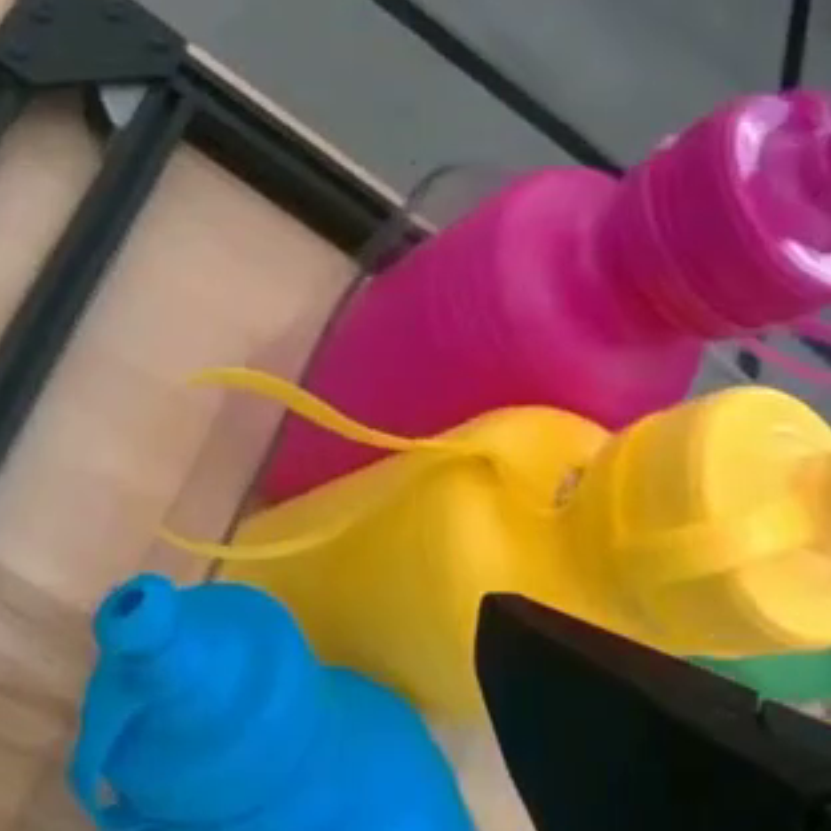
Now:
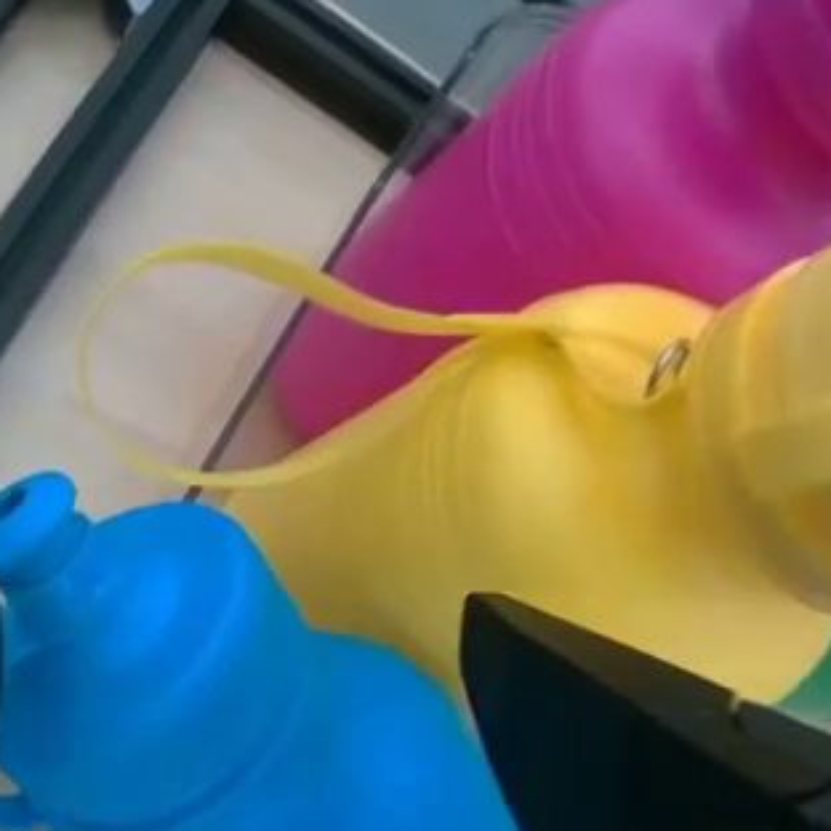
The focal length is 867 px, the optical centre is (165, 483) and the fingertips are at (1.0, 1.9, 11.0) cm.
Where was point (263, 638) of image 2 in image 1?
[300, 688]
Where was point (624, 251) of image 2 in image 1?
[534, 377]
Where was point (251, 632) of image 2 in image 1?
[294, 685]
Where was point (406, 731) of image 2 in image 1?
[400, 755]
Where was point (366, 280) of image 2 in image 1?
[341, 384]
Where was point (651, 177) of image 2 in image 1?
[548, 319]
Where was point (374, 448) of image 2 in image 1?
[361, 533]
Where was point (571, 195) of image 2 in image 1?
[492, 329]
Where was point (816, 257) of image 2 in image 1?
[657, 418]
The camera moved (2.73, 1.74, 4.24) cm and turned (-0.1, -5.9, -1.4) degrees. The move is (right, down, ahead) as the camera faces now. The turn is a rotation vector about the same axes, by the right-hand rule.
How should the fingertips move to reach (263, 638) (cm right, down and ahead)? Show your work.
Match in image 1: (300, 688)
Lens distortion: small
With the camera's turn undone = (300, 688) rotated by (0.1, 5.9, 1.4) degrees = (388, 695)
Shift in x = 388 - 263 = 125 px
Pixels from centre = 388 - 165 = 223 px
Depth = (focal length * move right - pixels from centre * move ahead) / shift = (867 * 2.73 - 223 * 4.24) / 125 = (2366.91 - 945.52) / 125 = 1421.39 / 125 = 11.4 cm
Right of the camera = (x - centre x) * depth / focal length = (263 - 165) * 11.4 / 867 = 1.3 cm
Down from the camera = (y - centre y) * depth / focal length = (638 - 483) * 11.4 / 867 = 2.0 cm
Offset = (right, down, depth) - fingertips = (1.3, 2.0, 11.4) - (1.0, 1.9, 11.0) = (0.3, 0.1, 0.4) cm
Between the fingers? yes
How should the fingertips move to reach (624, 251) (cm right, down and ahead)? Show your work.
Match in image 1: (534, 377)
Lens distortion: small
With the camera's turn undone = (534, 377) rotated by (0.1, 5.9, 1.4) degrees = (647, 381)
Shift in y = 381 - 251 = 130 px
Pixels from centre = 381 - 483 = -102 px
Depth = (focal length * move down - pixels from centre * move ahead) / shift = (867 * 1.74 - (-102) * 4.24) / 130 = (1508.58 - (-432.48)) / 130 = 1941.06 / 130 = 14.9 cm
Right of the camera = (x - centre x) * depth / focal length = (624 - 165) * 14.9 / 867 = 7.9 cm
Down from the camera = (y - centre y) * depth / focal length = (251 - 483) * 14.9 / 867 = -4.0 cm
Offset = (right, down, depth) - fingertips = (7.9, -4.0, 14.9) - (1.0, 1.9, 11.0) = (6.9, -5.9, 3.9) cm
Between the fingers? no
